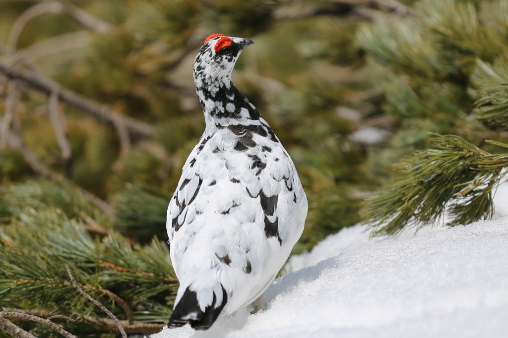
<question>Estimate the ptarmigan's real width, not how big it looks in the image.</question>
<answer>Roughly 6.0 in.</answer>
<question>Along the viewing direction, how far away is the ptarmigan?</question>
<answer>Estimated at 28.4 in.</answer>
